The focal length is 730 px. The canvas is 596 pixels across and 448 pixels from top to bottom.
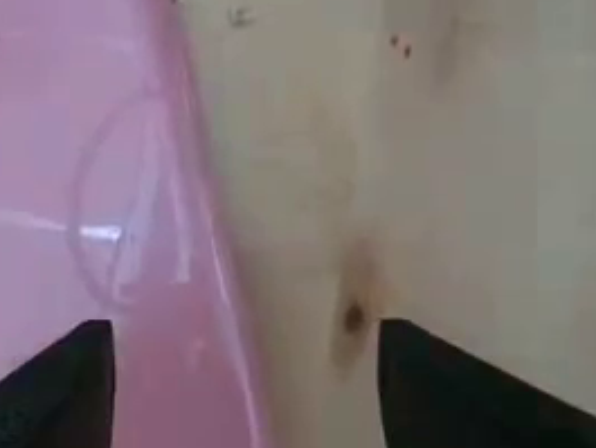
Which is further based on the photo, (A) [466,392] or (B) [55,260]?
(B) [55,260]

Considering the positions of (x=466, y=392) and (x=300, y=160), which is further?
(x=300, y=160)

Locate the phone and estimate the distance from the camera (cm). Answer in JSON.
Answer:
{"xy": [55, 178], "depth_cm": 15.1}

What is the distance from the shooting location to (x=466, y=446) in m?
0.082

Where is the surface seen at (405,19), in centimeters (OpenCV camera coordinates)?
(2.4, -4.7, 17.2)

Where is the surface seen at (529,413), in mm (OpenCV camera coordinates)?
(23, 19, 79)

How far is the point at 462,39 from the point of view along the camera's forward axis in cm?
17.2

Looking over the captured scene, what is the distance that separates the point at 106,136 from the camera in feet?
0.502

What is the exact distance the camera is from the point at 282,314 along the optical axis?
16.2 centimetres

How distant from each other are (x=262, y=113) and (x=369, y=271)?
0.043m

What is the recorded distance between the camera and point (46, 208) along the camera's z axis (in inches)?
5.91

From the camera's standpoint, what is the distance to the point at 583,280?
6.62 inches

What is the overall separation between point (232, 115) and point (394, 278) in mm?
51

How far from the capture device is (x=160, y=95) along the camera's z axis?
15.6 cm

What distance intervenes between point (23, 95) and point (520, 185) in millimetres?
111

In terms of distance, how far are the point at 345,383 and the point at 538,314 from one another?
4.4cm

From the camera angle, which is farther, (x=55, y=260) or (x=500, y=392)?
(x=55, y=260)

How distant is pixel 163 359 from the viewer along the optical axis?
0.489 feet
